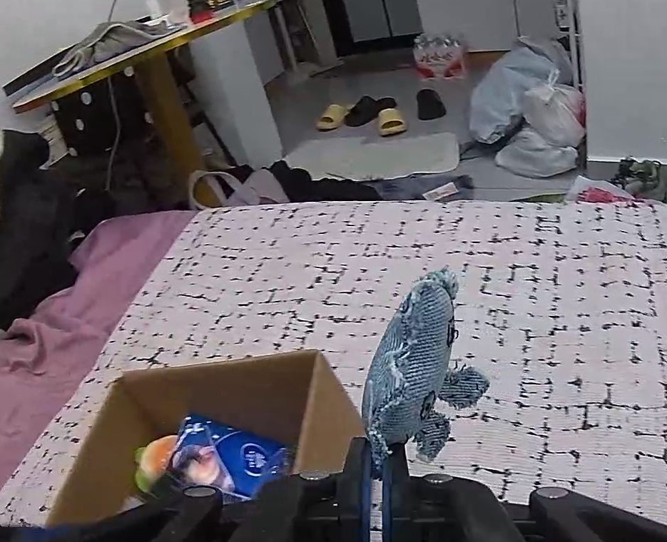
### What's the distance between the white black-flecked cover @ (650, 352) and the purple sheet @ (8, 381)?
The distance separating the white black-flecked cover @ (650, 352) and the purple sheet @ (8, 381) is roughly 66.9 centimetres.

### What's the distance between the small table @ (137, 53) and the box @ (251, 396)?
The distance separating the small table @ (137, 53) and the box @ (251, 396) is roughly 65.4 centimetres.

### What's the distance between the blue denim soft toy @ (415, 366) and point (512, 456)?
The distance separating the blue denim soft toy @ (415, 366) and point (512, 456) is roughly 22.2 centimetres.

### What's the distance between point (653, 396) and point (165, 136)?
The distance separating point (653, 396) and point (165, 136) is roughly 102.4 centimetres.

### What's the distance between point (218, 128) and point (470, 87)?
The distance separating point (218, 128) and point (470, 87) is roughly 112.7 centimetres.

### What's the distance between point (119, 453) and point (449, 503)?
The distance separating point (119, 453) and point (449, 503) is roughly 29.1 centimetres.

